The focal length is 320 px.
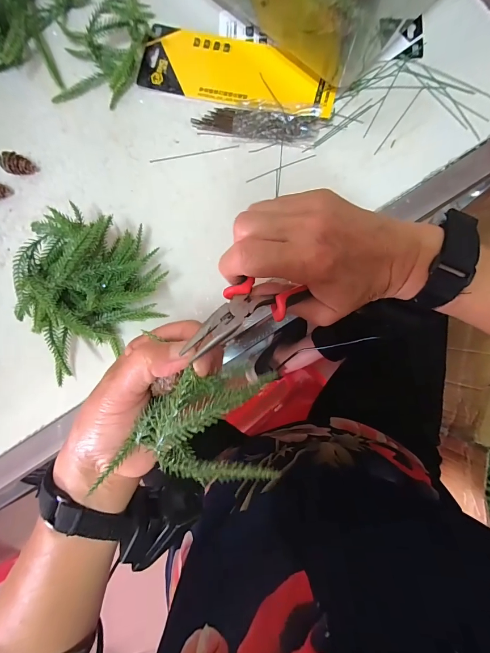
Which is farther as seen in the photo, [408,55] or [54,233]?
[408,55]

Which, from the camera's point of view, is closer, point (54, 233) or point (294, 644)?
point (294, 644)

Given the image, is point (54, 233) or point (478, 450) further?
point (478, 450)

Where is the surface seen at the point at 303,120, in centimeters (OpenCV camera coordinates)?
(6.2, -21.7, 33.5)

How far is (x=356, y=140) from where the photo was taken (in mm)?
337

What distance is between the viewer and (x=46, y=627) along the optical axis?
0.214 m

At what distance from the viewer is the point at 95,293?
29.9 centimetres

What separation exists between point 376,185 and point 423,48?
160 mm

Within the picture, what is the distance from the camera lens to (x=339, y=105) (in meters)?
0.340

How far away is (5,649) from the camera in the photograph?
209mm

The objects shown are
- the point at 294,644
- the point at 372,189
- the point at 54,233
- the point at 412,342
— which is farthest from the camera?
the point at 412,342

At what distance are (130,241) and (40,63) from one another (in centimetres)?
27.5

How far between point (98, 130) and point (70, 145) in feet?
0.122

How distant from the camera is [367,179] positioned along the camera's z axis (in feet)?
1.088

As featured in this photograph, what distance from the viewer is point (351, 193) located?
33.1 cm

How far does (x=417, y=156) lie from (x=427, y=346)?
290 mm

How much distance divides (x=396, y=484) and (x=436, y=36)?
0.465 m

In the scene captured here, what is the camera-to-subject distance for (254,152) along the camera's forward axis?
1.130ft

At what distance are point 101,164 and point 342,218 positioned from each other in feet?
0.977

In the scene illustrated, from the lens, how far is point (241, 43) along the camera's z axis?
0.356 m

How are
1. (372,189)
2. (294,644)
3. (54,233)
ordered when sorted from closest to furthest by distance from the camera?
1. (294,644)
2. (54,233)
3. (372,189)

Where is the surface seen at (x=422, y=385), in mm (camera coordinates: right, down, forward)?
(286, 96, 512)

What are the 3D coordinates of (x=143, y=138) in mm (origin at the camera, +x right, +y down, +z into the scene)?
(-115, -213, 359)
